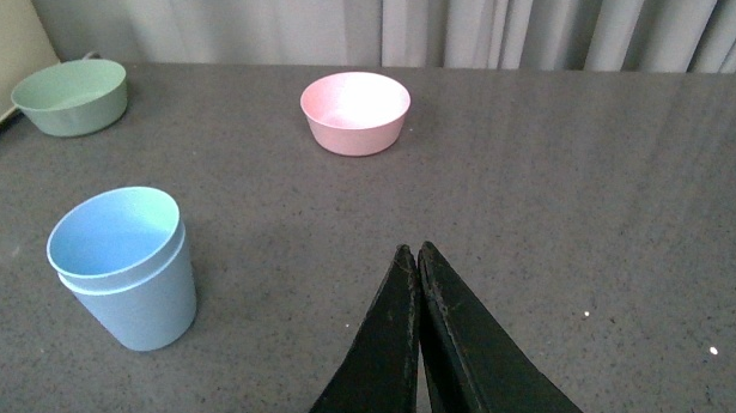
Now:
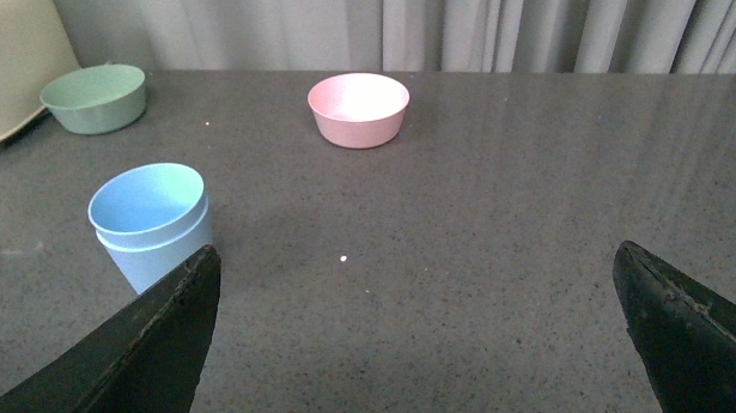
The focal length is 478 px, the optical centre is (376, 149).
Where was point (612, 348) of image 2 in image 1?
[631, 397]
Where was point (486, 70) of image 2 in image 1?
[492, 66]
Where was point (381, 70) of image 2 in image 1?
[380, 65]
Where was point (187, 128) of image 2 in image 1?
[171, 130]
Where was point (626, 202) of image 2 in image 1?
[643, 222]
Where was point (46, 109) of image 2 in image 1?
[17, 110]
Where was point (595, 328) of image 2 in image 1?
[612, 372]
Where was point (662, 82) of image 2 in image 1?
[679, 81]
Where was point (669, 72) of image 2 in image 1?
[687, 70]
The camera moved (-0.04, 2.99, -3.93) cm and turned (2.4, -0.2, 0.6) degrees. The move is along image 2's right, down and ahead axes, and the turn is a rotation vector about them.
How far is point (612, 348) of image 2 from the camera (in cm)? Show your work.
Same point in image 1: (631, 397)
Lens distortion: small
Corrected for the turn = (631, 397) rotated by (-2.4, 0.2, -0.6) degrees = (642, 421)
Parallax in y = 421 - 348 = 73 px
Pixels from centre = 421 - 149 = 272 px
Depth = (focal length · move down - pixels from centre · move ahead) / parallax = (478 · 2.99 - 272 · (-3.93)) / 73 = (1429.22 - (-1068.96)) / 73 = 2498.18 / 73 = 34.2 cm
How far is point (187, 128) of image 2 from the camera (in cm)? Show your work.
Same point in image 1: (171, 130)
Lens distortion: small
Corrected for the turn = (171, 130) rotated by (-2.4, 0.2, -0.6) degrees = (173, 152)
Parallax in y = 152 - 128 = 24 px
Pixels from centre = 152 - 149 = 3 px
Depth = (focal length · move down - pixels from centre · move ahead) / parallax = (478 · 2.99 - 3 · (-3.93)) / 24 = (1429.22 - (-11.79)) / 24 = 1441.01 / 24 = 60.0 cm
